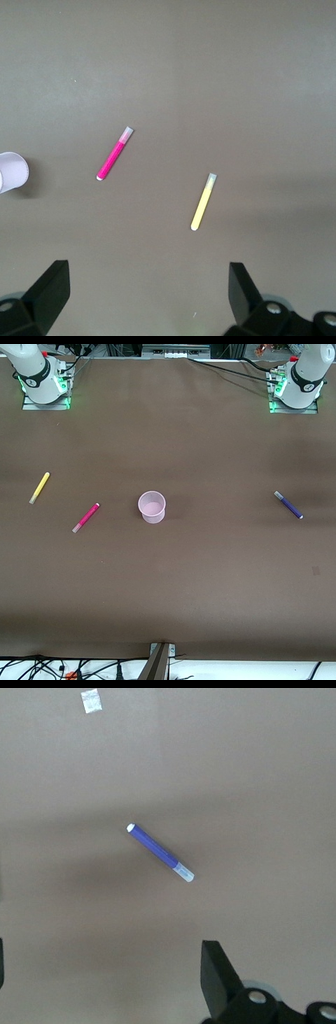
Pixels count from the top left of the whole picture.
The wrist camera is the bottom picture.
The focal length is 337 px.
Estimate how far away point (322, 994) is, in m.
0.586
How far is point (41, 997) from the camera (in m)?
0.576
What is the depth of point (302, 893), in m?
0.546
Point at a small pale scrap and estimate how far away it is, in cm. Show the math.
Position in the image: (92, 700)
Edges: (89, 690), (94, 711)
Size in the image = √((94 − 89)² + (711 − 690)²) = 22 px
True size ≈ 3.0 cm
Depth = focal length × true size ÷ size in the image = 337 × 3.0 ÷ 22 = 46.0 cm
